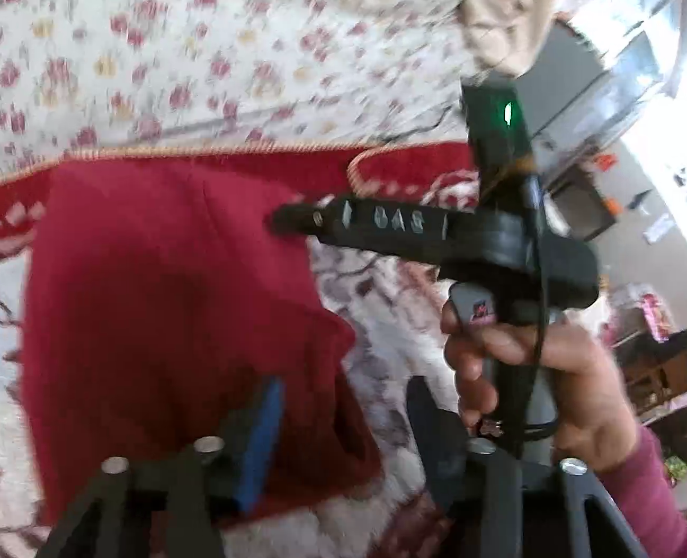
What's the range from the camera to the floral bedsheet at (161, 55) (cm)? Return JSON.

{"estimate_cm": 25.0}

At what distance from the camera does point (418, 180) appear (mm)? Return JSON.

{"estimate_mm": 460}

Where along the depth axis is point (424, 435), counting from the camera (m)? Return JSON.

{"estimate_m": 0.085}

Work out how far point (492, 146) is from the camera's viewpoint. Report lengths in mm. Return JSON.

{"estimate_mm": 138}

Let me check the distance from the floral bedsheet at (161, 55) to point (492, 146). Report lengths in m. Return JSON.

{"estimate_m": 0.340}

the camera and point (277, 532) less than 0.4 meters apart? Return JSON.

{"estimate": true}

